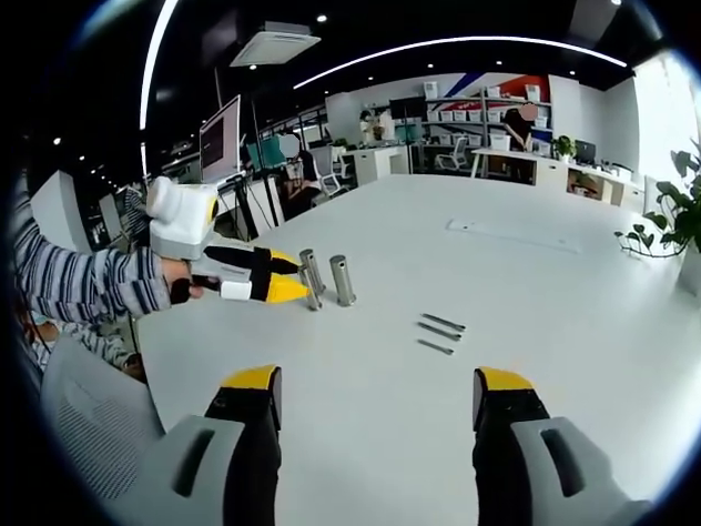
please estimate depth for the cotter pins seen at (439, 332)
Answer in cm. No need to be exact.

23 cm

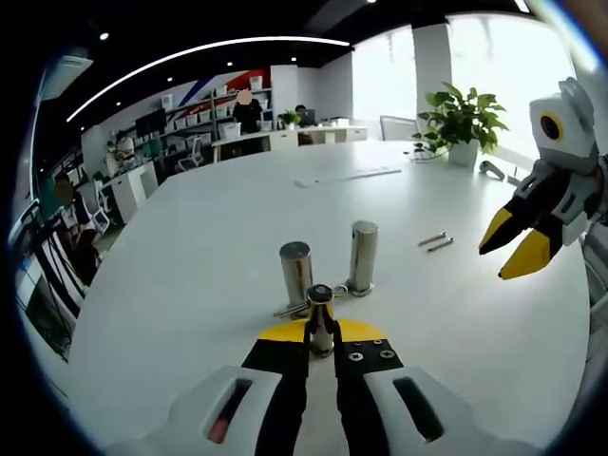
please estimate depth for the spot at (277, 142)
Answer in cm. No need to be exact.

257 cm

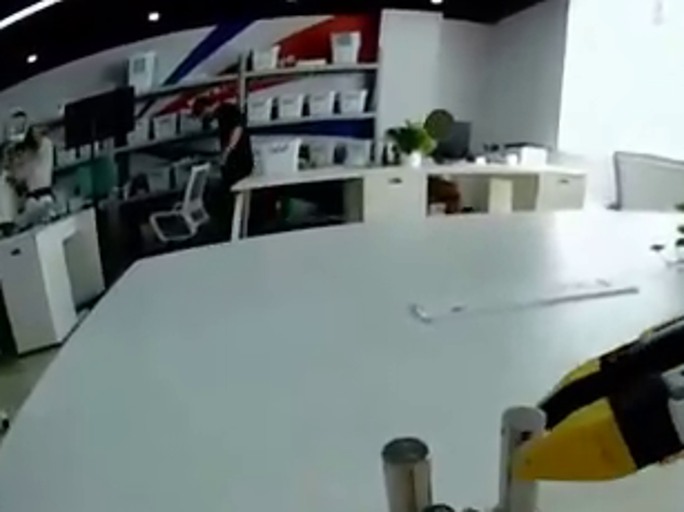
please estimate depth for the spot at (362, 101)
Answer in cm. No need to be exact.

517 cm

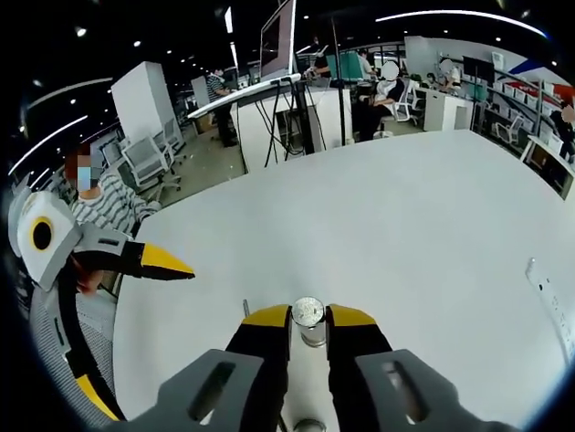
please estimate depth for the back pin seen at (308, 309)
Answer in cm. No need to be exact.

10 cm

